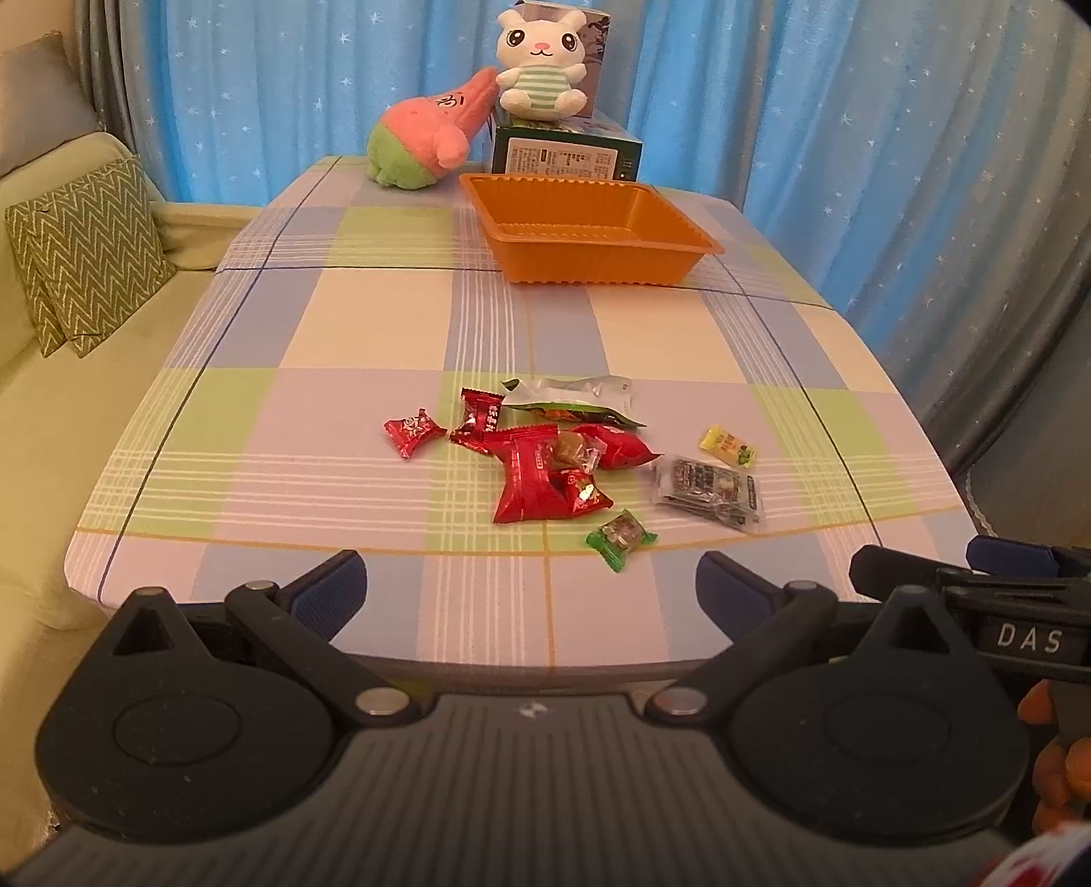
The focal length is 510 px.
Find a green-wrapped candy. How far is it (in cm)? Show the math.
Pixel: (619, 536)
Endpoints: (601, 555), (639, 521)
Size in pixels = sqrt((639 - 601)^2 + (555 - 521)^2) = 51 px
Actual size ≈ 3.4 cm
Distance = focal length * actual size / size in pixels = 510 * 3.4 / 51 = 34.0 cm
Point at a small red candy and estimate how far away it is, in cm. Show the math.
Pixel: (408, 431)
Endpoints: (392, 443), (431, 418)
Size in pixels = sqrt((431 - 392)^2 + (443 - 418)^2) = 46 px
Actual size ≈ 3.4 cm
Distance = focal length * actual size / size in pixels = 510 * 3.4 / 46 = 37.7 cm
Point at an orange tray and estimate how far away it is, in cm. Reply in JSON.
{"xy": [614, 263], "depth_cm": 52.8}
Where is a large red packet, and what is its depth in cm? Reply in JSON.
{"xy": [526, 471], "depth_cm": 33.0}
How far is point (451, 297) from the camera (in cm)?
51.1
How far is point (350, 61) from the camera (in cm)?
82.5
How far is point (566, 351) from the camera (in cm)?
47.6
